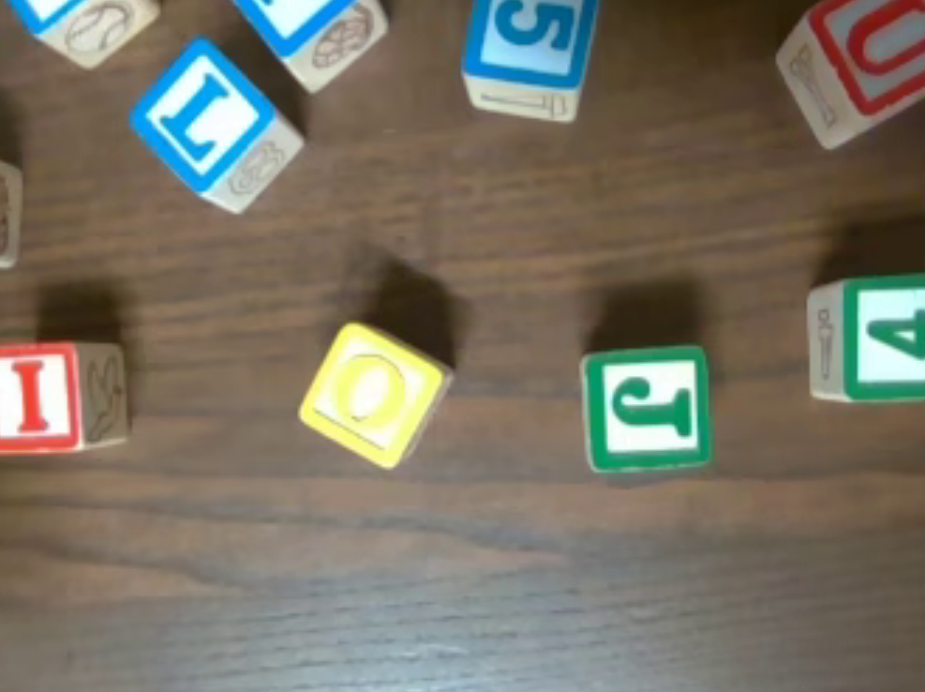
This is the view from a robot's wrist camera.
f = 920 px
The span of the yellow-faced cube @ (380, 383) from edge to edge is 3 cm.
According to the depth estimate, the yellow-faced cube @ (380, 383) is 24 cm from the camera.
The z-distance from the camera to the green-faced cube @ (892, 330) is 22 cm.
